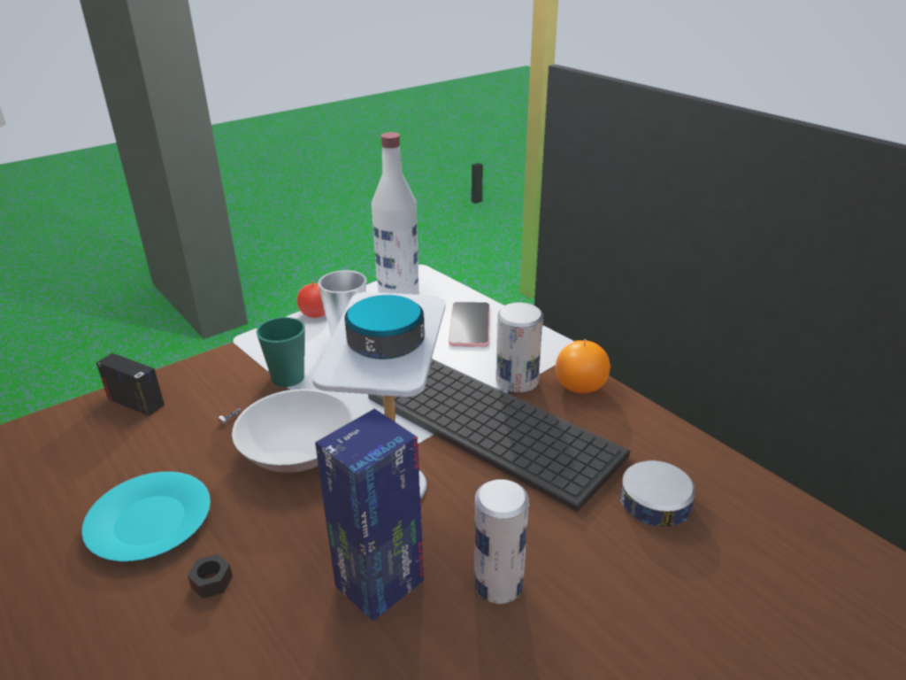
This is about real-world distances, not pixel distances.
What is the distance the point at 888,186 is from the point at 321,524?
2.863ft

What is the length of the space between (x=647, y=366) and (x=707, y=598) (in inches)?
28.95

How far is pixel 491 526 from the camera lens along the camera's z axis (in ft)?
2.31

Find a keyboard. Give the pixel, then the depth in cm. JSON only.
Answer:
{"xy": [512, 435], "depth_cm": 97.4}

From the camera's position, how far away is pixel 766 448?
1.30m

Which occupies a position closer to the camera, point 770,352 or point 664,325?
point 770,352

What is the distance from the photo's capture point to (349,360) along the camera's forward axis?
29.67 inches

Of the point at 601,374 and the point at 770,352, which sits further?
the point at 770,352

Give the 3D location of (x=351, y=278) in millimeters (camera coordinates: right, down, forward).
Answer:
(-165, -100, 1184)

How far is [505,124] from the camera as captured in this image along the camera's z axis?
17.341 feet

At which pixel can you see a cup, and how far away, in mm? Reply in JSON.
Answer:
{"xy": [284, 352], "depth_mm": 1057}

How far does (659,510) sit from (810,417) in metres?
0.51

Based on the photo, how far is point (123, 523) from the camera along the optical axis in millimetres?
863

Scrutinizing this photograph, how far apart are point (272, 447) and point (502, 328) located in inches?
14.07

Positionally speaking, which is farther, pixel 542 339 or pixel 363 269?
pixel 363 269

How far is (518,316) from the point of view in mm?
1032

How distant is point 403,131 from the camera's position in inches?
202.94

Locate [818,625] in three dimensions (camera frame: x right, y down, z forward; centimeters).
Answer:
(37.5, 29.2, 74.3)

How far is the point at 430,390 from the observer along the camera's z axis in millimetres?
1062
